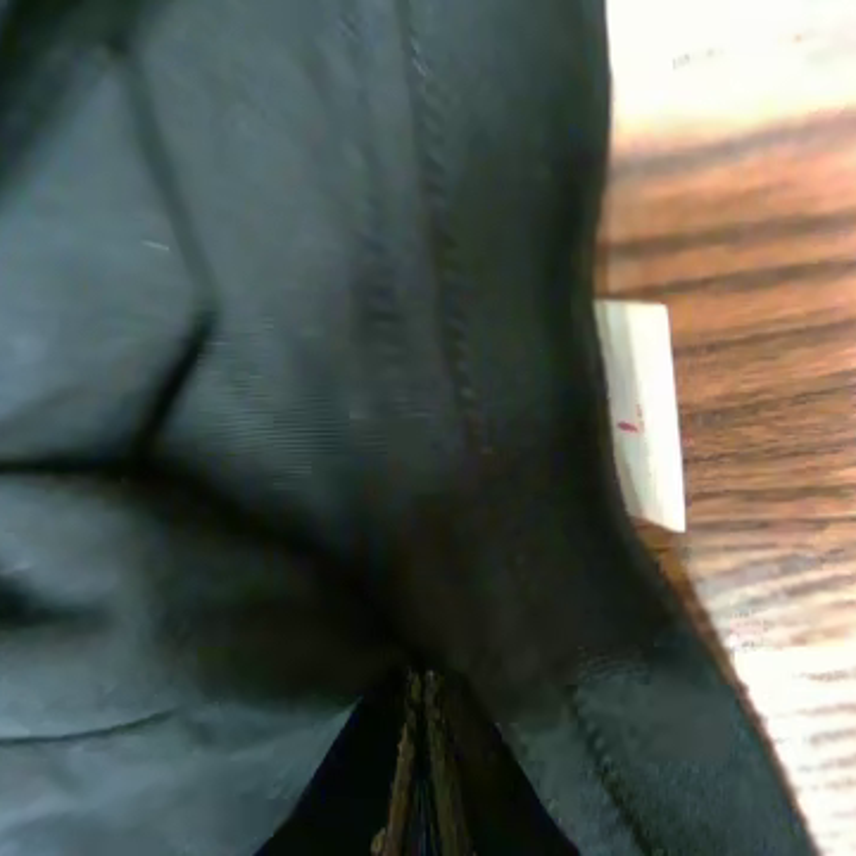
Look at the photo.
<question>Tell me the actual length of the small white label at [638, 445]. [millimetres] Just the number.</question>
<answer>28</answer>
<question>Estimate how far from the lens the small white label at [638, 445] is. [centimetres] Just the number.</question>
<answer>9.3</answer>
